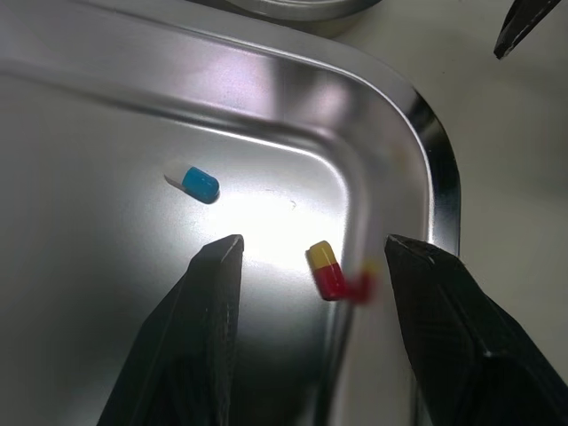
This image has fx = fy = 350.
Prompt: Depth reading at the red-yellow capsule at (325, 270)? Use a full sentence.
Response: The red-yellow capsule at (325, 270) has a depth from the camera of 110 millimetres.

Prompt: Is the gap between the camera and pixel (193, 76) smaller than 200 millimetres? Answer yes or no.
Response: yes

Prompt: Give me the depth of pixel (282, 100). Use a full sentence.
Response: Pixel (282, 100) lies at roughly 117 millimetres from the camera.

Prompt: Is pixel (389, 176) nearer than 50 millimetres to the camera or not? Answer yes or no.
Response: no

Prompt: How far is pixel (103, 277) from me, looking through this camera? Use a full sentence.
Response: The camera sees pixel (103, 277) at a depth of 105 millimetres.

Prompt: Pixel (402, 110) — depth? Use a full sentence.
Response: From the look of it, pixel (402, 110) is 109 millimetres from the camera.

Prompt: I'd like to know the distance between pixel (389, 176) and the red-yellow capsule at (325, 270). Use a full sentence.
Response: Going straight from pixel (389, 176) to the red-yellow capsule at (325, 270) covers 37 millimetres.

Prompt: Looking at this photo, what's the depth of pixel (103, 39)? Use a full sentence.
Response: The distance from the camera to pixel (103, 39) is 109 millimetres.

